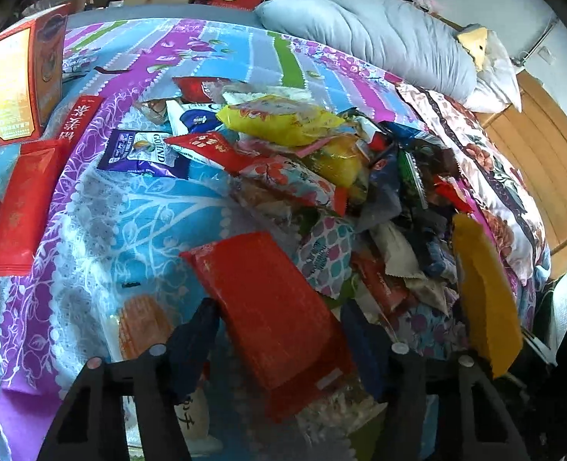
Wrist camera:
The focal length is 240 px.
Give the pixel coordinates of a patterned bedspread.
x=129, y=225
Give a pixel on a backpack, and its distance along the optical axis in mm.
not in view
Where in the image can you see a flat red snack packet?
x=267, y=309
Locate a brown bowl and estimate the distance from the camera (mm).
can't see any brown bowl
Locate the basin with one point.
not found
